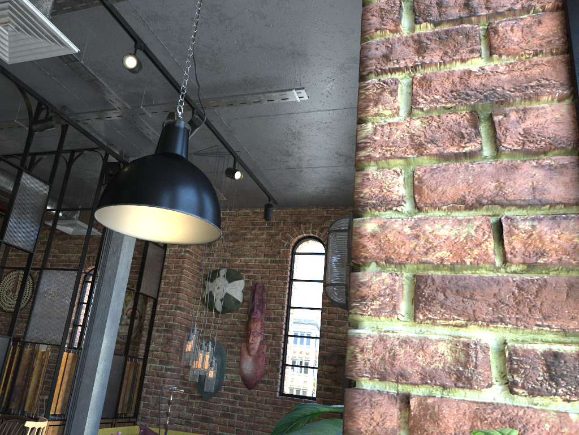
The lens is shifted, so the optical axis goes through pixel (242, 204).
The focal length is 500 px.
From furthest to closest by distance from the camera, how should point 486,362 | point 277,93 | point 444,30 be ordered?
point 277,93, point 444,30, point 486,362

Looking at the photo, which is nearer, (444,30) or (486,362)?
(486,362)

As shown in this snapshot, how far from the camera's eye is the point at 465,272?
55cm

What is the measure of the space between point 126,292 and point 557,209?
6.09m

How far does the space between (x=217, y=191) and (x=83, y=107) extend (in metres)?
1.70

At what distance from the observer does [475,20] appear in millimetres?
650

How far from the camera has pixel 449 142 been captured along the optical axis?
1.96 feet

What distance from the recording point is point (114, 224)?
2182mm

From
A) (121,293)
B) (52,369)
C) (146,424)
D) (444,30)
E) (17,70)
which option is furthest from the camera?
(52,369)

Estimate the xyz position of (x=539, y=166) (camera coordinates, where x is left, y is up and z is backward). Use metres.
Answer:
(-0.33, 0.04, -0.55)

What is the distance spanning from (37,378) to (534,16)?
458cm

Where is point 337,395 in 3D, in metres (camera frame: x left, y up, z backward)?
(-0.96, -1.91, -5.00)

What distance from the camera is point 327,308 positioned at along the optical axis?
5.35 meters

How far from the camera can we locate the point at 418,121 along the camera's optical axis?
24.5 inches

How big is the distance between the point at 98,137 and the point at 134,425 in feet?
9.91

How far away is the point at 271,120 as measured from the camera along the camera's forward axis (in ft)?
13.3

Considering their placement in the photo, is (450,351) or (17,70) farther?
(17,70)

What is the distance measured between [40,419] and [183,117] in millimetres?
2463

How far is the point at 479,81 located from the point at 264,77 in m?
2.98

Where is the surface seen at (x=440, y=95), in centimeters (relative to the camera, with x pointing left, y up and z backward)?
(-25, 14, -62)

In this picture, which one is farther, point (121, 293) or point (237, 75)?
point (121, 293)

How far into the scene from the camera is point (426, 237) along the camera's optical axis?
568 millimetres

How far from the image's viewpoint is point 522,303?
510mm
